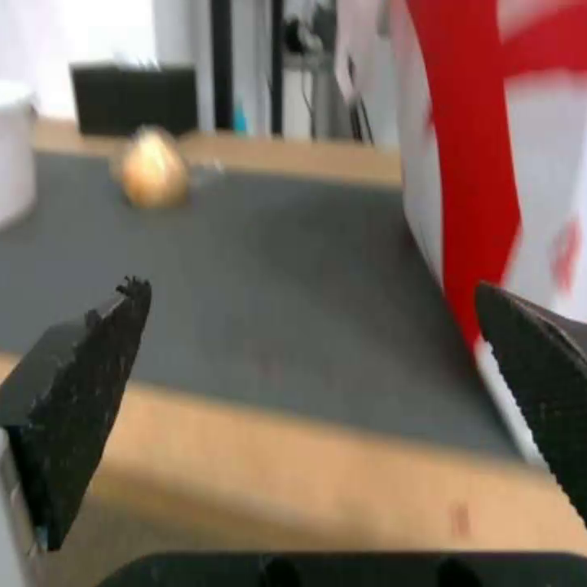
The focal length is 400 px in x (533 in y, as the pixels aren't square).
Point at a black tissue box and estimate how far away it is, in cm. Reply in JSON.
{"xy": [119, 99], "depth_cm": 73.7}
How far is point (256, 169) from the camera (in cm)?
61.1
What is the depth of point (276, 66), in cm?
144.0
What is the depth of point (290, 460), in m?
0.21
